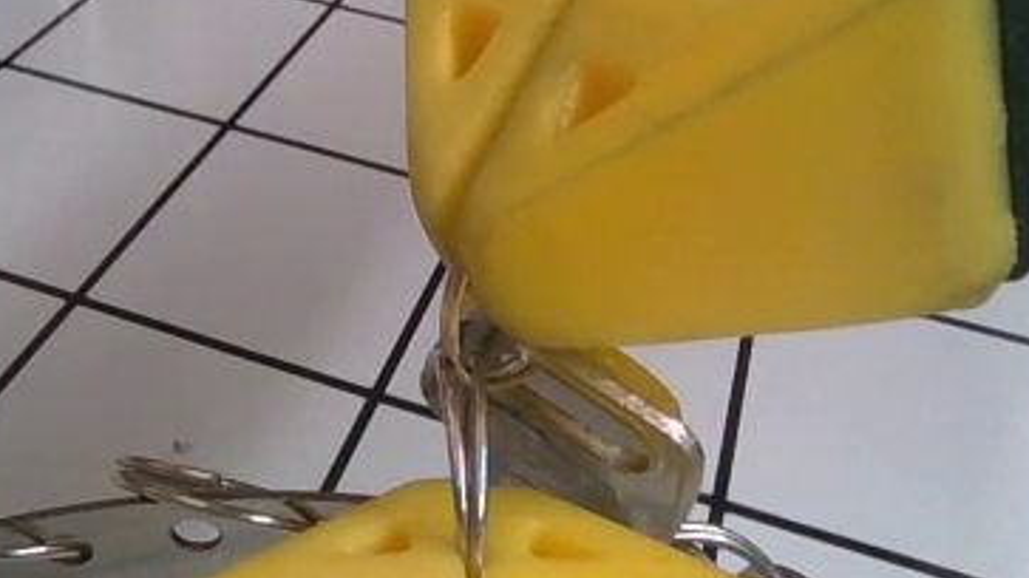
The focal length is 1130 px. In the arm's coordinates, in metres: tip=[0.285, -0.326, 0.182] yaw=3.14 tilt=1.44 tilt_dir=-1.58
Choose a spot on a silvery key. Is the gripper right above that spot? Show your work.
Silvery key: at (627, 423)
Where the gripper would land: (476, 541)
Offset right in the picture ≈ 0.014 m
Offset up in the picture ≈ 0.010 m
Picture right, in the arm's axes = (cos(yaw), sin(yaw)) = (cos(3.14), sin(3.14)) = (-1.000, 0.002)
Picture up, in the arm's axes = (-sin(yaw), cos(yaw)) = (-0.002, -1.000)
Move = offset right × picture right + offset up × picture up = 0.014 × (-1.000, 0.002) + 0.010 × (-0.002, -1.000) = (-0.014, -0.010) m
Target = tip + move = (0.285, -0.326) + (-0.014, -0.010) = (0.271, -0.336) m
Length of the move = √((-0.014)² + (-0.010)²) = 0.017 m
Lined up (within 0.02 m)? 0.017 < 0.02, so yes
